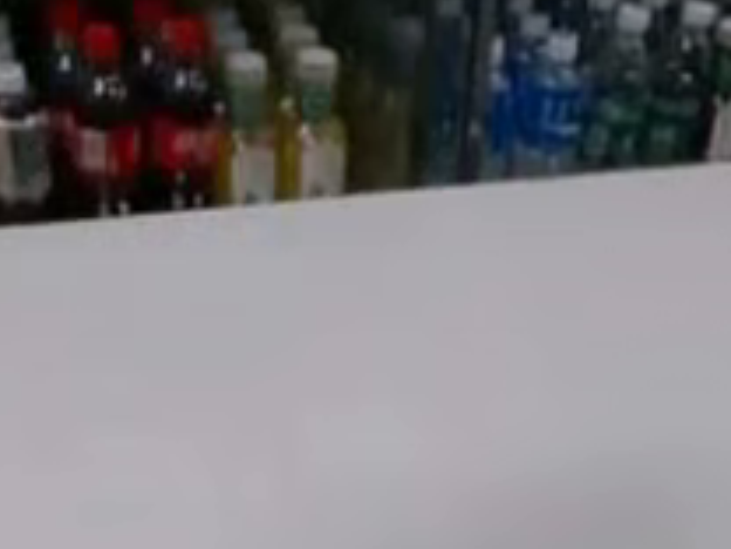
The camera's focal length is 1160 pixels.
Between the spot at [166, 318] and the spot at [131, 65], how much farther out is the latter? Reply in plain English. -> 767 mm farther.
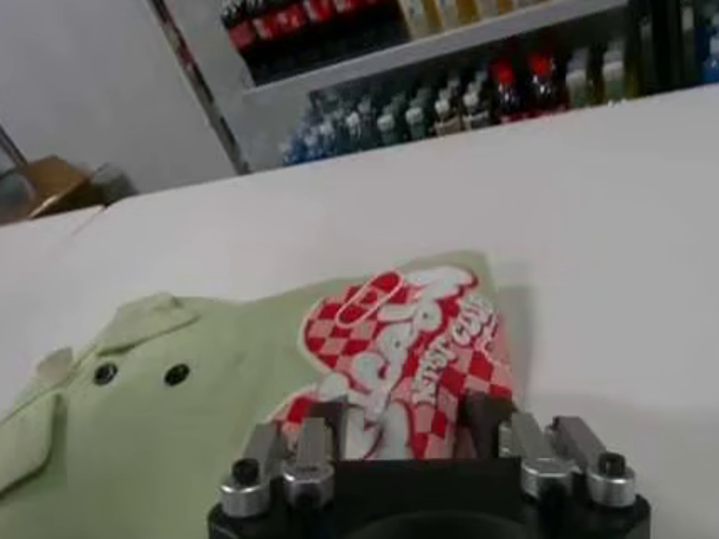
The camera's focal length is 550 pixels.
Between the spot at [428, 411] and the spot at [53, 27], how much farther out is the latter? Reply in plain English. -> 1957 mm farther.
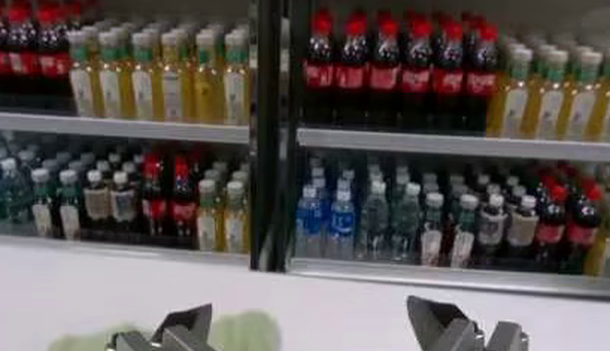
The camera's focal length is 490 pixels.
Between the spot at [504, 318] and the spot at [522, 97], how much farther out is the latter? Reply in plain English. -> 697 mm farther.
